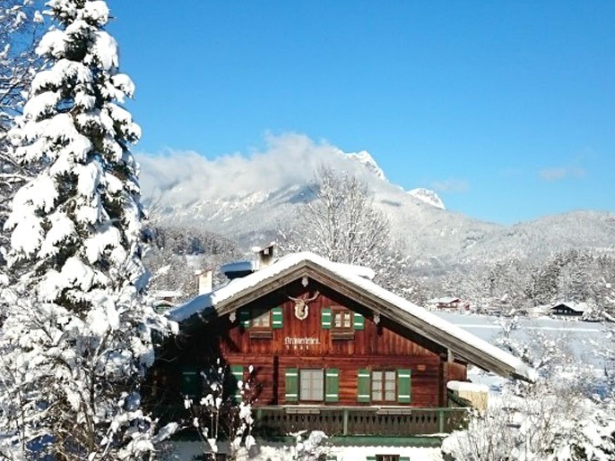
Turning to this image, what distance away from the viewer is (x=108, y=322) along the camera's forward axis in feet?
47.6

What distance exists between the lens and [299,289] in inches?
975

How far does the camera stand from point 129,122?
58.7 feet

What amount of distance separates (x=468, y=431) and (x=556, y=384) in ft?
72.8

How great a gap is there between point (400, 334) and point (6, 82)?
15313mm

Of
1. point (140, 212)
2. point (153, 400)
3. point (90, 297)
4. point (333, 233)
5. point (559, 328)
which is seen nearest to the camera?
point (90, 297)

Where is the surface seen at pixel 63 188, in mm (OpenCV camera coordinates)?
(-6001, -1036, 17027)

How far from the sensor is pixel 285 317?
80.8 ft

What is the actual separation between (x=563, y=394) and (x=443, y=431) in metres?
10.1

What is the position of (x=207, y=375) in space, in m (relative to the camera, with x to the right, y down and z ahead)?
(-3.40, 4.94, 23.65)

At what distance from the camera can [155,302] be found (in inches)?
646

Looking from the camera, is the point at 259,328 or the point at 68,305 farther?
the point at 259,328

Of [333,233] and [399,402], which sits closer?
[399,402]

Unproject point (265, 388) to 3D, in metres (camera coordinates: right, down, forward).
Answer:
(-1.45, 5.49, 24.30)

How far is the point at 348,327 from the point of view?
24857mm

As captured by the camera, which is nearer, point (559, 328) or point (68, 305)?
point (68, 305)

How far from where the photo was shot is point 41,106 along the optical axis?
1680cm

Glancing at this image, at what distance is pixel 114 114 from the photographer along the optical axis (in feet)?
58.2

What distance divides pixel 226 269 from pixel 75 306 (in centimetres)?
1263

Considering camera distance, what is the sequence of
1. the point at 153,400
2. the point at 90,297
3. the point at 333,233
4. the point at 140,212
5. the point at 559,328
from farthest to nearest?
the point at 559,328
the point at 333,233
the point at 153,400
the point at 140,212
the point at 90,297

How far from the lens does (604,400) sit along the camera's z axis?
79.2ft

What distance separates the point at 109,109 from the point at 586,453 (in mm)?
15941

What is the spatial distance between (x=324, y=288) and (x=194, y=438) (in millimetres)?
6756
